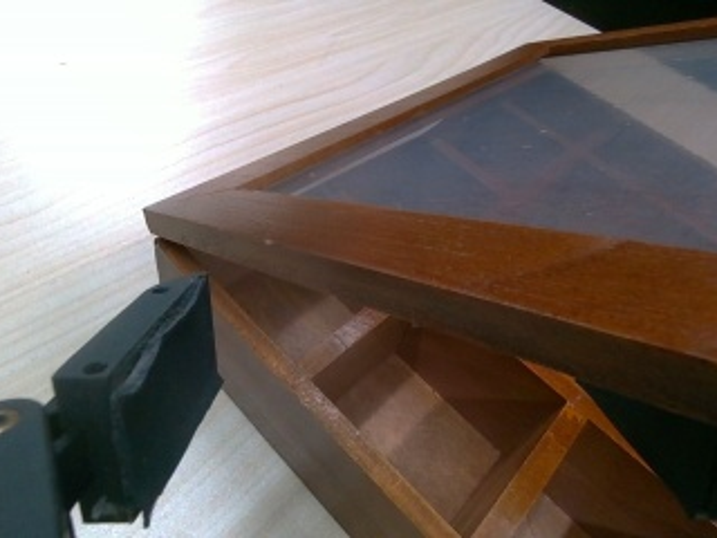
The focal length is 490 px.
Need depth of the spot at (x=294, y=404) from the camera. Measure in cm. About 13.7 cm
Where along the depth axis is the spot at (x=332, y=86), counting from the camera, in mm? About 333 mm
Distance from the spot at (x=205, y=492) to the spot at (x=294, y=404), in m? About 0.055 m
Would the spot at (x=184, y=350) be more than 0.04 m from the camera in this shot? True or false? True
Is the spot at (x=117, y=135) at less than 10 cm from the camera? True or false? False
